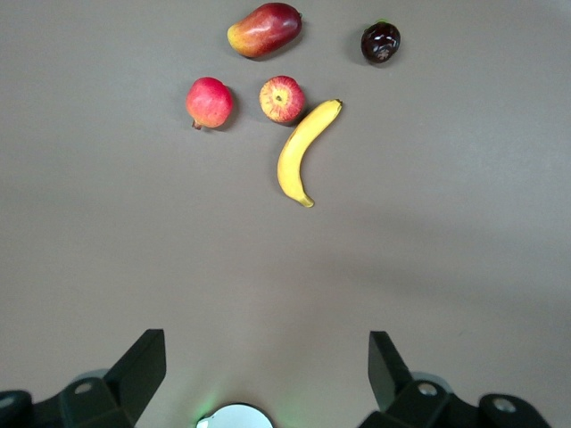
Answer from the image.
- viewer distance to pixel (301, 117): 61 centimeters
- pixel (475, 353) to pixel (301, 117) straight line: 57 centimeters
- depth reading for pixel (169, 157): 64 centimeters
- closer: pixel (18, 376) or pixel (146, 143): pixel (146, 143)
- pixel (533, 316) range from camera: 65 centimeters
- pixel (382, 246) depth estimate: 65 centimeters
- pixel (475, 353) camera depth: 67 centimeters
